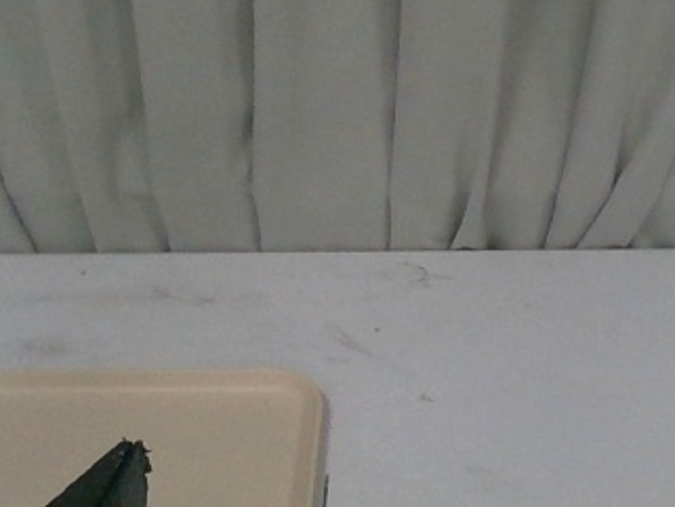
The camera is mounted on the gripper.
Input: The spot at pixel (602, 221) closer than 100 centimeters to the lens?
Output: Yes.
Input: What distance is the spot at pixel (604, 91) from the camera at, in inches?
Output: 21.5 inches.
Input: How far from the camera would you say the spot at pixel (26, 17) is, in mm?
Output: 551 millimeters.
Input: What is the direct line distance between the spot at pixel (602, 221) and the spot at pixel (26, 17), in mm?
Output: 426 millimeters.
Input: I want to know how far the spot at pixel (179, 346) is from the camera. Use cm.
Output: 55.8 centimeters.
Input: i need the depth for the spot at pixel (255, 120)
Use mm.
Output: 576 millimeters.
